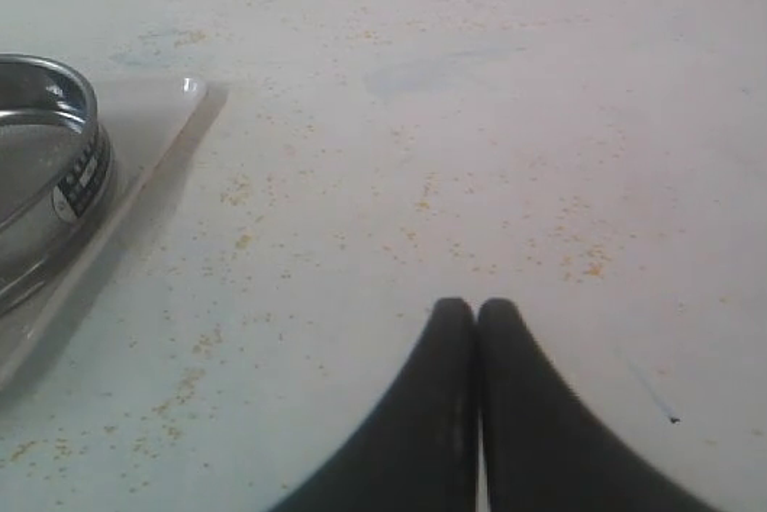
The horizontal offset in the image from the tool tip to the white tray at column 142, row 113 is 0.21 m left.
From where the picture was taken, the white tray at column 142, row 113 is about 0.47 m away.
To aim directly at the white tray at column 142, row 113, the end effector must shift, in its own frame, down.
